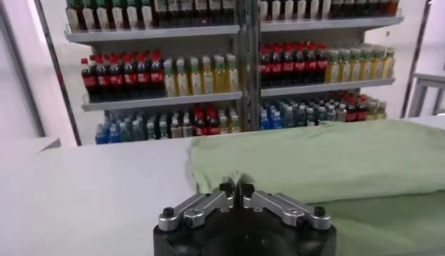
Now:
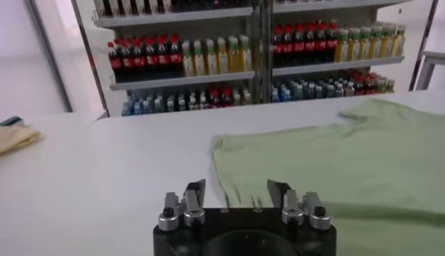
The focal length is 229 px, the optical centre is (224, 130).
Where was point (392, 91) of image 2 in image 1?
[384, 114]
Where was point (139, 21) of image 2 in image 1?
[116, 36]
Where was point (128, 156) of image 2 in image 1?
[59, 210]
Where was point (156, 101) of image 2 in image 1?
[134, 122]
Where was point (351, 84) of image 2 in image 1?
[343, 106]
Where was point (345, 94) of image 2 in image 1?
[337, 117]
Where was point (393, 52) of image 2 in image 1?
[383, 74]
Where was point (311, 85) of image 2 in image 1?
[301, 107]
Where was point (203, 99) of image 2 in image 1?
[186, 120]
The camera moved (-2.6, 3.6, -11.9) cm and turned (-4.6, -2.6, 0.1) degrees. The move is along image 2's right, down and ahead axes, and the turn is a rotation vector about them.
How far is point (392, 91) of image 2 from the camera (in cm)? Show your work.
Same point in image 1: (384, 114)
Lens distortion: small
Corrected for the turn = (384, 114) rotated by (4.6, 2.6, -0.1) degrees = (402, 94)
Parallax in x = 402 − 392 = 10 px
Pixels from centre = 402 − 224 = 178 px
Depth = (focal length × move right − pixels from centre × move ahead) / parallax = (229 × (-2.6) − 178 × (-11.9)) / 10 = (-595.4 − (-2118.2)) / 10 = 1522.8 / 10 = 152.3 cm
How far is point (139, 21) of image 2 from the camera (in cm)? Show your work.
Same point in image 1: (116, 36)
Lens distortion: small
Corrected for the turn = (116, 36) rotated by (4.6, 2.6, -0.1) degrees = (125, 16)
Parallax in x = 125 − 139 = -14 px
Pixels from centre = 125 − 224 = -99 px
Depth = (focal length × move right − pixels from centre × move ahead) / parallax = (229 × (-2.6) − (-99) × (-11.9)) / (-14) = (-595.4 − 1178.1) / (-14) = -1773.5 / (-14) = 126.7 cm
